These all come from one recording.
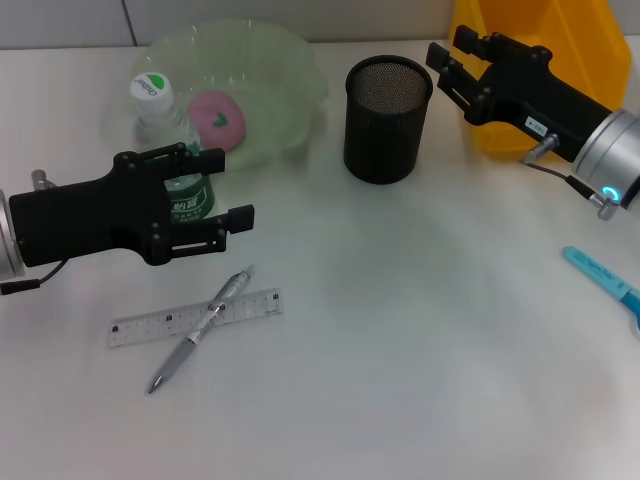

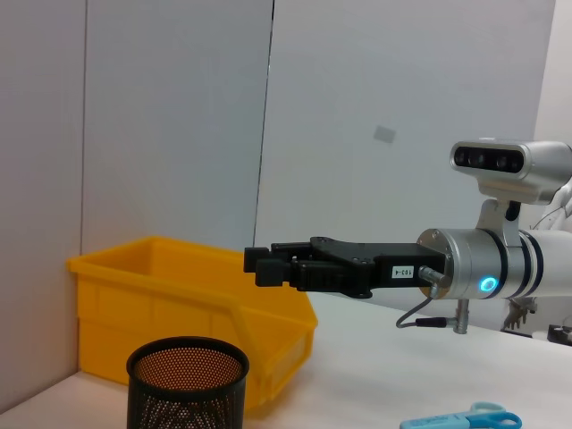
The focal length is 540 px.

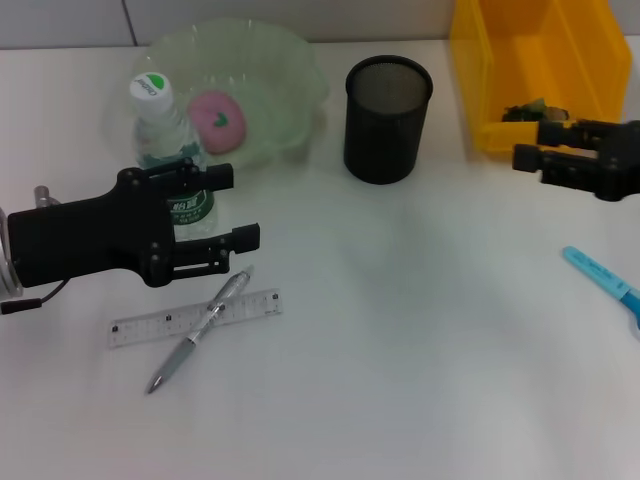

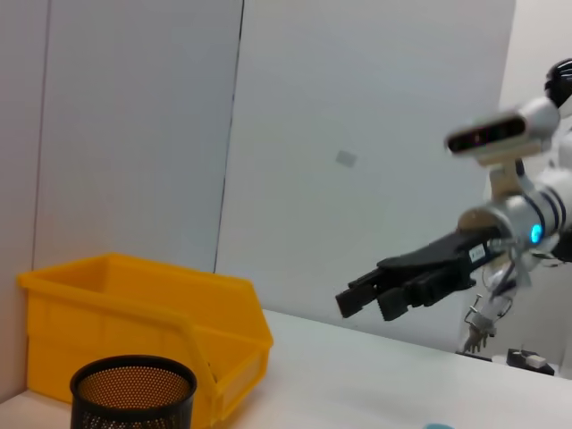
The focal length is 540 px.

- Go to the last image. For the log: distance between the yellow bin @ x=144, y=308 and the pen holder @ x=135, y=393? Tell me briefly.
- Roughly 8.4 centimetres in a straight line.
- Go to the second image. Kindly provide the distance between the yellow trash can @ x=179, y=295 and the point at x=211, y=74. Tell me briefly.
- About 34.5 centimetres, straight-line.
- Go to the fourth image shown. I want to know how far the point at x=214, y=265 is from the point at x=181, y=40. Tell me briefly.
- Looks like 37.6 centimetres.
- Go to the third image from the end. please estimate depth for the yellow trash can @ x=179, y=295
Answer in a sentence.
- It's about 48.3 centimetres away.
